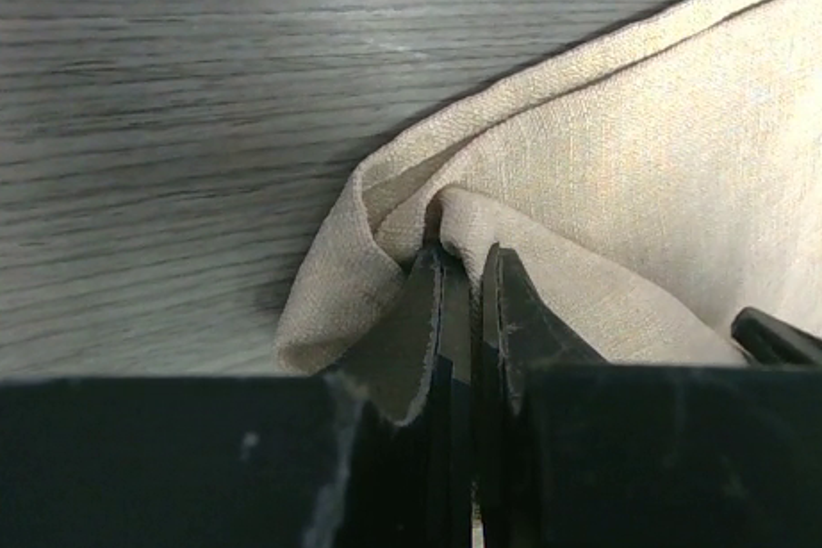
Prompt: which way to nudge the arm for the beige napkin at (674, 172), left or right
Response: right

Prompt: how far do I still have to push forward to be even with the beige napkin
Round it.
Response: 4cm

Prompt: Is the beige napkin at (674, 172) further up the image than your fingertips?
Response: yes

